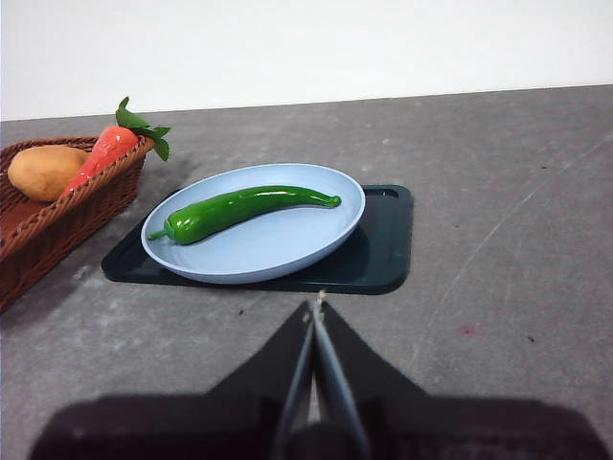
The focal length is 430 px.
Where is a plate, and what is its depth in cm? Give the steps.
Position in the image: (269, 246)
Edge pixels: (144, 246), (364, 202)
Span in the image = sqrt((364 - 144)^2 + (246 - 202)^2) = 224 px
True span ≈ 18.7 cm
Distance from the camera = focal length * true span / span in the image = 430 * 18.7 / 224 = 35.9 cm
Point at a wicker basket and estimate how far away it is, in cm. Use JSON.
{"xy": [39, 239], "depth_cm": 35.9}
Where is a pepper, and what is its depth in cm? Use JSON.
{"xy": [201, 219], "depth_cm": 38.4}
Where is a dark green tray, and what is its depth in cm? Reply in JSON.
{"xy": [371, 261], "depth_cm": 34.5}
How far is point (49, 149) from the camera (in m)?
0.46
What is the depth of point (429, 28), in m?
0.64
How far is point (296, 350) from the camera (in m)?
0.10
